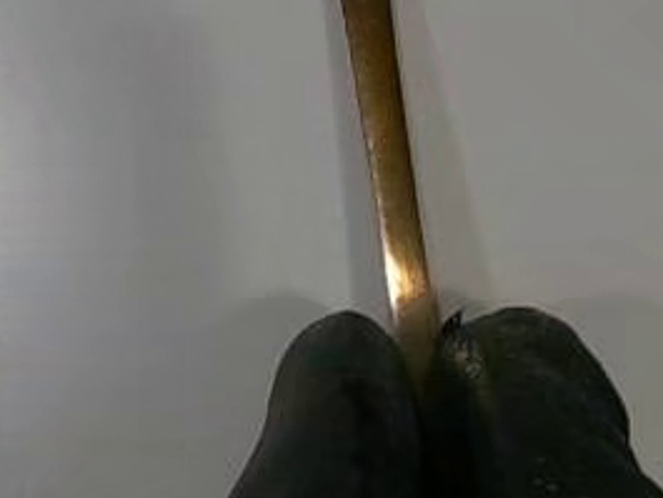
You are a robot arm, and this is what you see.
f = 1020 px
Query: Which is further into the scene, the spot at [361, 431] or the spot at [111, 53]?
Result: The spot at [111, 53].
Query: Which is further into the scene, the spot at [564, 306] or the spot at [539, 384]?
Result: The spot at [564, 306].
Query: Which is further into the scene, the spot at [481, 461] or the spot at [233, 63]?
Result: The spot at [233, 63].
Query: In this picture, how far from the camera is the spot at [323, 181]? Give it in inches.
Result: 4.4 inches.
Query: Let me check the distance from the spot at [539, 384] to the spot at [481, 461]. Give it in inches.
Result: 0.4 inches.
